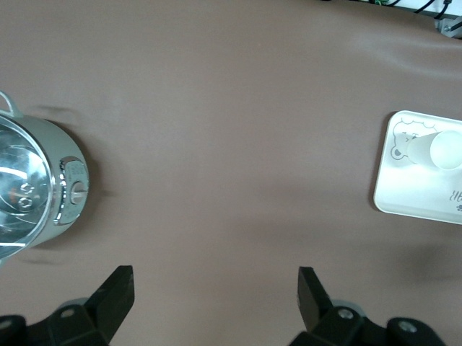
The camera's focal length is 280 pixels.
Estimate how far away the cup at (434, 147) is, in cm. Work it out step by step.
Real span ~ 6.3 cm
Endpoints: (434, 133), (434, 166)
Span in the image = 166 - 133 = 33 px
Depth = focal length * real span / span in the image = 280 * 6.3 / 33 = 53.5 cm
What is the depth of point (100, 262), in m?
0.583
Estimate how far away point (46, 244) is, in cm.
57.4
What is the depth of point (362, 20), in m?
0.579
